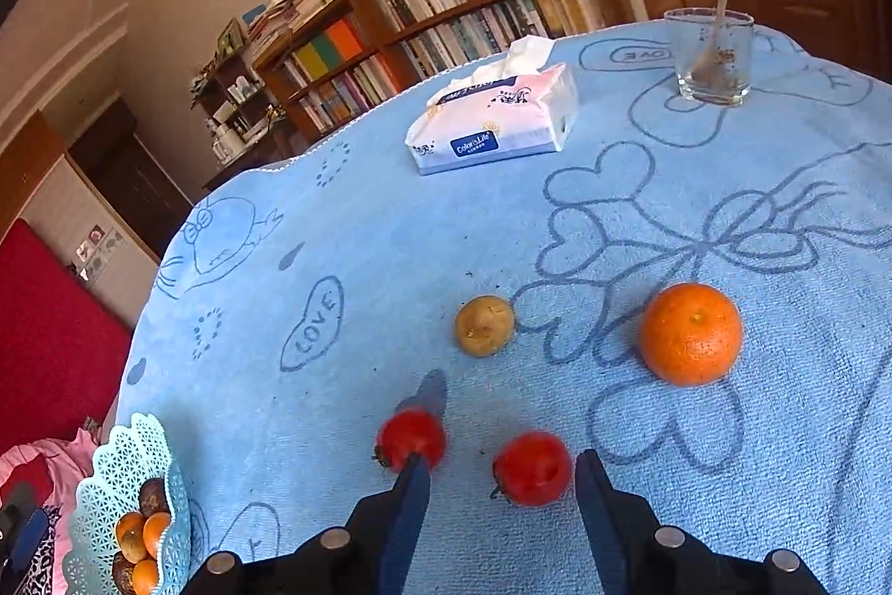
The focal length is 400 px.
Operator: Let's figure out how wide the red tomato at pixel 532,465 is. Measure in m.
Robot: 0.027
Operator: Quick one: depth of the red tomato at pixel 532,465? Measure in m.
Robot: 0.134
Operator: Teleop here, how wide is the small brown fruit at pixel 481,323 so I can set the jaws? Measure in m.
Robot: 0.028
